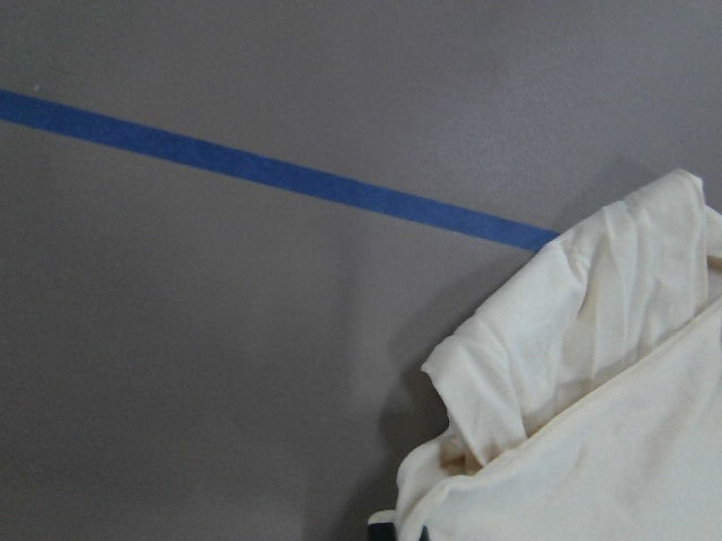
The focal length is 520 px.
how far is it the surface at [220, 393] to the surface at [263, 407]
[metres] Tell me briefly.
It comes to 0.016 m.

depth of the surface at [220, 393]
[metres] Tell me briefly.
About 0.183 m.

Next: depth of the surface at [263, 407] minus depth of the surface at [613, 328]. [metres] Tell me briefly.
Depth difference is -0.031 m.

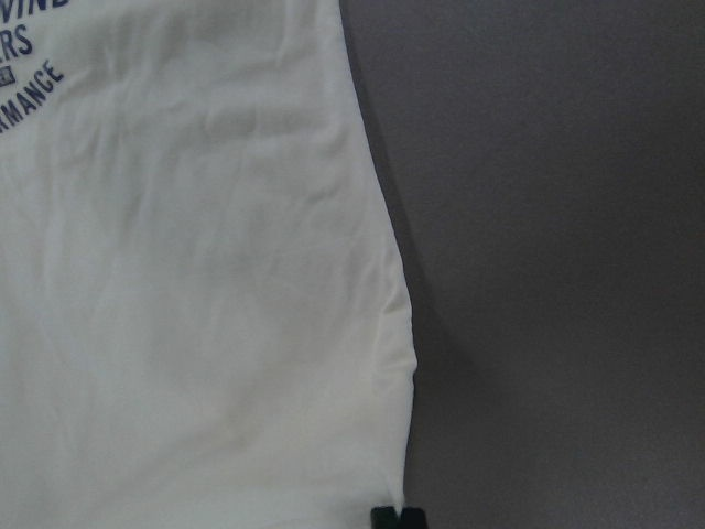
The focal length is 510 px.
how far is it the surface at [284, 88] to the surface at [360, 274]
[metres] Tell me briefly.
It comes to 0.083 m.

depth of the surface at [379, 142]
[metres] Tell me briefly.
About 0.206 m.

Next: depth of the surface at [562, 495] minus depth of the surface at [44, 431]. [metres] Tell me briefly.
Depth difference is -0.032 m.

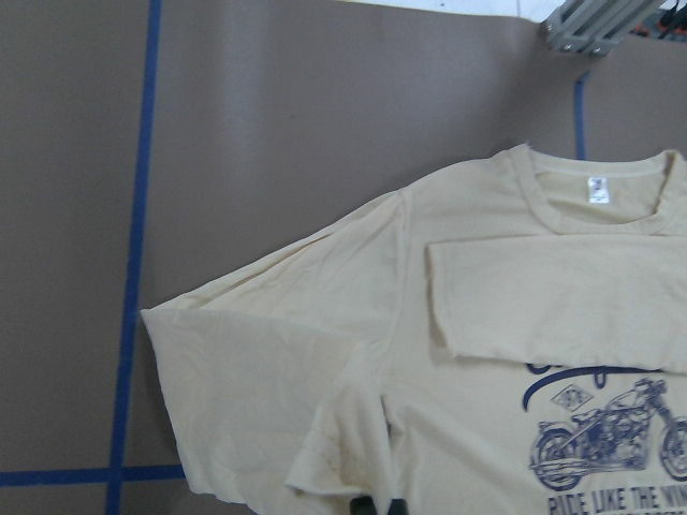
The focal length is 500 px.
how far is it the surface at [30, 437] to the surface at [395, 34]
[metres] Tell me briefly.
It comes to 0.449 m.

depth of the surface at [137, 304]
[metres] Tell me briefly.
About 0.385 m.

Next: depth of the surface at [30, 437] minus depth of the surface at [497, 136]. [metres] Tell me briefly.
Depth difference is -0.115 m.

